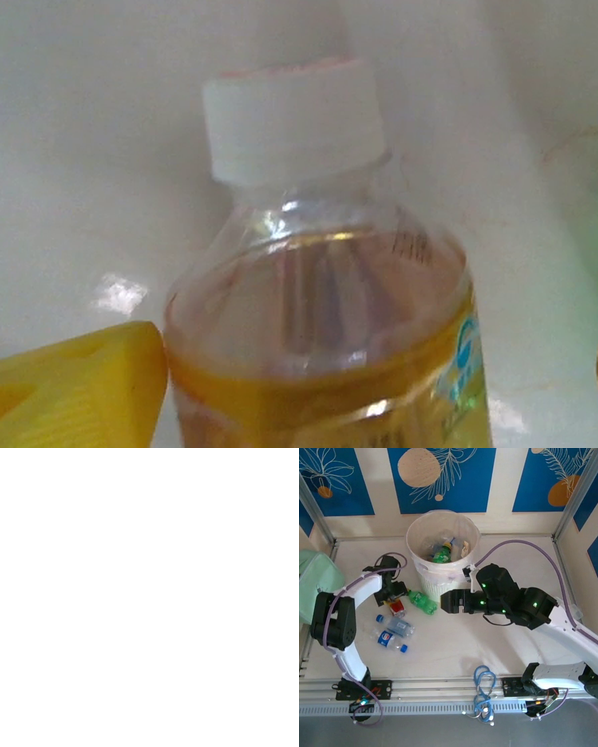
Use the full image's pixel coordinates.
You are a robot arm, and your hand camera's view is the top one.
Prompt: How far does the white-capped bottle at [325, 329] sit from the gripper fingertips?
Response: 1.7 cm.

